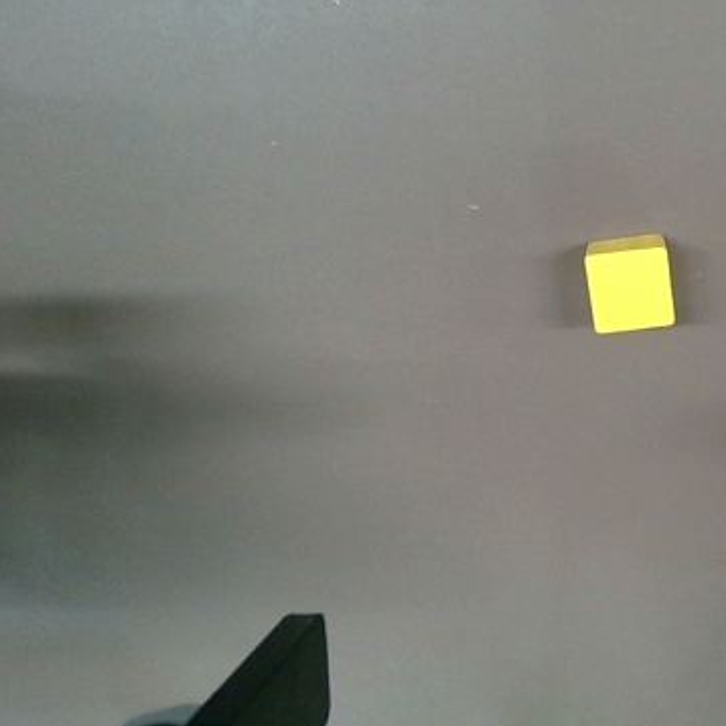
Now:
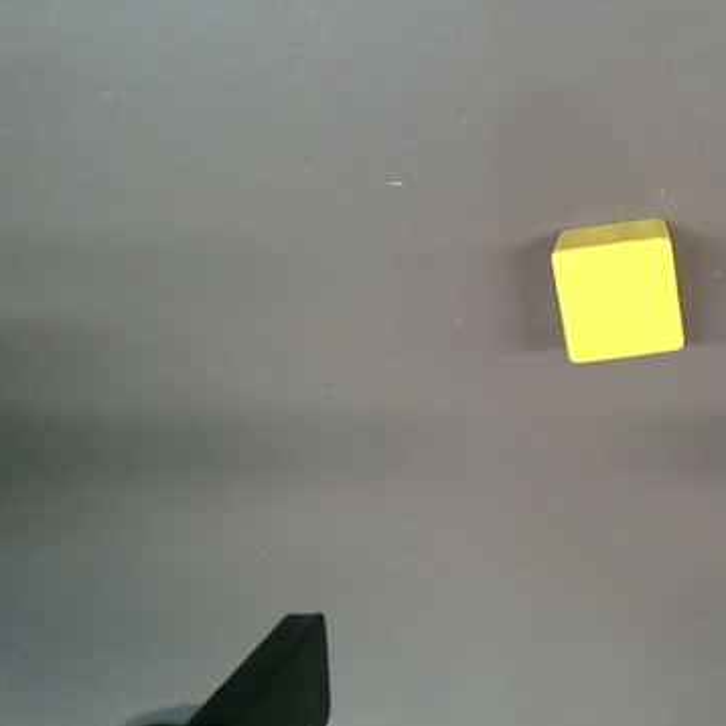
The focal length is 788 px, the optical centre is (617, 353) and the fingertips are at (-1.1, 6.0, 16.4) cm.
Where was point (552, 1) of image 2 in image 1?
[586, 84]
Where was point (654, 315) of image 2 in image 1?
[655, 302]
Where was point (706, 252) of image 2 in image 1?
[693, 259]
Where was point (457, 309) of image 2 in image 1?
[512, 296]
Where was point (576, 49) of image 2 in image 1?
[603, 116]
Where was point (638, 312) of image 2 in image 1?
[646, 299]
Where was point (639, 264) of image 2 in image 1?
[646, 265]
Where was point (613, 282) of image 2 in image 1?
[629, 277]
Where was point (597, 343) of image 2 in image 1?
[615, 320]
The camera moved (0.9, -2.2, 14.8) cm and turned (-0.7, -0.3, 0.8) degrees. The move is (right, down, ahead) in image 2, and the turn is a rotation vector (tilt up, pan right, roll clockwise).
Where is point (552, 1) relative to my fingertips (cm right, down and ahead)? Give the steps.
Match in image 1: (586, 84)
Lens distortion: small
Corrected for the turn = (586, 84) rotated by (0.7, 0.3, -0.8) degrees = (586, 74)
Shift in y = 74 - 1 = 73 px
Pixels from centre = 74 - 353 = -279 px
Depth = (focal length * move down - pixels from centre * move ahead) / shift = (788 * (-2.2) - (-279) * 14.8) / 73 = (-1733.6 - (-4129.2)) / 73 = 2395.6 / 73 = 32.8 cm
Right of the camera ≈ -2.7 cm
Down from the camera ≈ -14.9 cm
From the fingertips = (right, down, depth) - fingertips = (-2.7, -14.9, 32.8) - (-1.1, 6.0, 16.4) = (-1.6, -20.9, 16.4) cm
Is that point where the fingertips would close? no
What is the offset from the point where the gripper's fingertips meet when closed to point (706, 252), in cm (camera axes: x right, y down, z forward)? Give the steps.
Match in image 1: (693, 259)
Lens distortion: small, but the shift is too small to rely on once the turn is undone
Depth by eye ≈ 36.7 cm
Right of the camera = (x - centre x) * depth / focal length = (706 - 617) * 36.7 / 788 = 4.1 cm
Down from the camera = (y - centre y) * depth / focal length = (252 - 353) * 36.7 / 788 = -4.7 cm
From the fingertips = (right, down, depth) - fingertips = (4.1, -4.7, 36.7) - (-1.1, 6.0, 16.4) = (5.2, -10.7, 20.3) cm
Is that point where the fingertips would close? no
